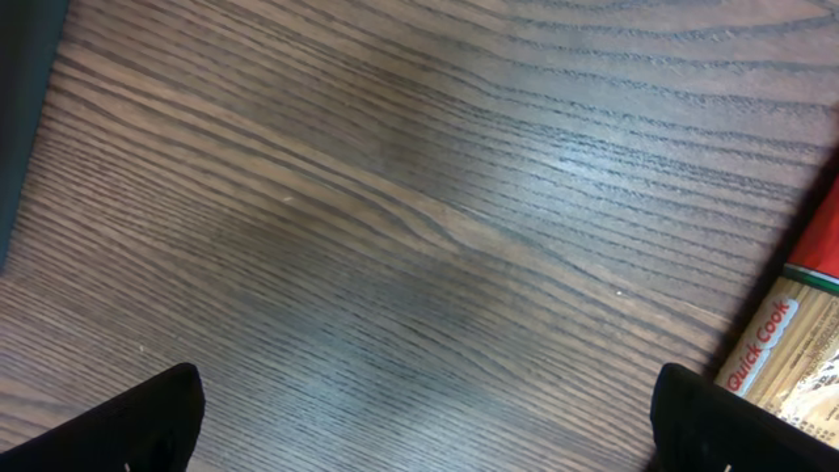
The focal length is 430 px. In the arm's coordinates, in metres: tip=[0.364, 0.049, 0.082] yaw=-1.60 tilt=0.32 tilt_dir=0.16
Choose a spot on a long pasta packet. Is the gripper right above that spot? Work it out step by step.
Long pasta packet: at (787, 354)
Going straight down, the gripper lands at: (432, 287)
Error right in the picture: about 0.130 m
Error up in the picture: about -0.015 m
Picture right, in the arm's axes = (cos(yaw), sin(yaw)) = (cos(-1.60), sin(-1.60)) = (-0.029, -1.000)
Picture up, in the arm's axes = (-sin(yaw), cos(yaw)) = (1.000, -0.029)
Move = error right * picture right + error up * picture up = 0.130 * (-0.029, -1.000) + (-0.015) * (1.000, -0.029) = (-0.019, -0.130) m
New position = tip + move = (0.364, 0.049) + (-0.019, -0.130) = (0.345, -0.081) m
Length of the move = sqrt((-0.019)^2 + (-0.130)^2) = 0.131 m
Lined up (within 0.02 m)? 0.131 >= 0.02, so no
